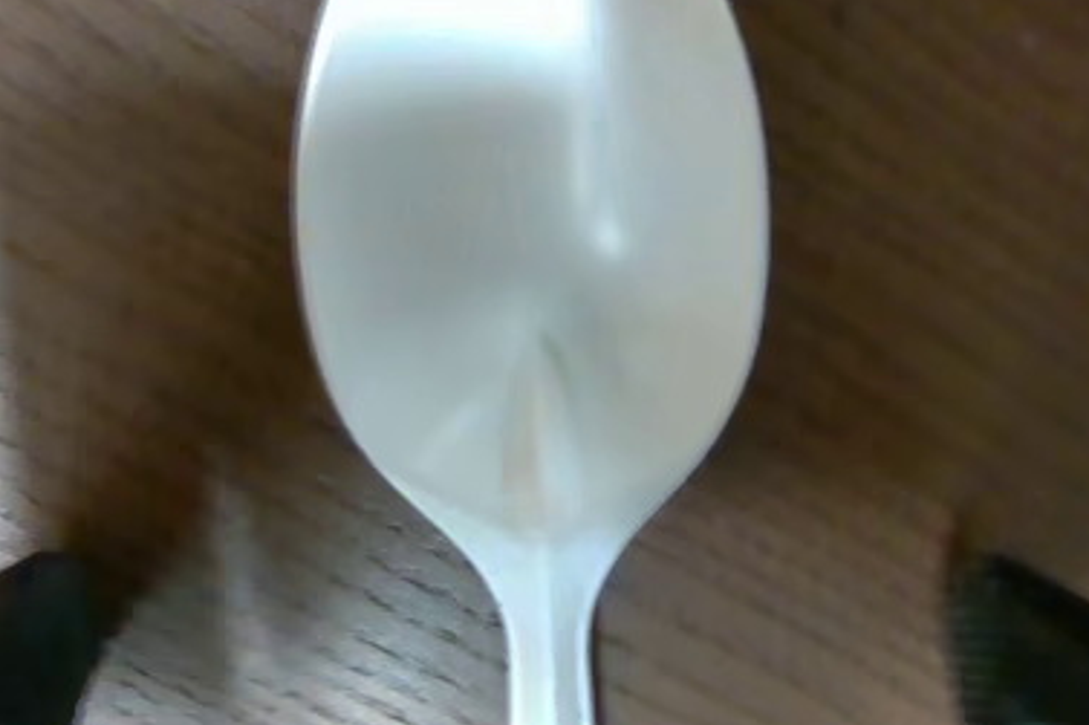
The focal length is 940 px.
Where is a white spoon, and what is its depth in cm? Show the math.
Pixel: (532, 151)
Edge pixels: (304, 291), (764, 291)
Apparent size = 764 − 304 = 460 px
Physical size ≈ 3.9 cm
Distance = focal length × physical size ÷ apparent size = 940 × 3.9 ÷ 460 = 8.0 cm
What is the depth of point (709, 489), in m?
0.094
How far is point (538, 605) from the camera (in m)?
0.093
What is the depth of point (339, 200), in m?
0.077
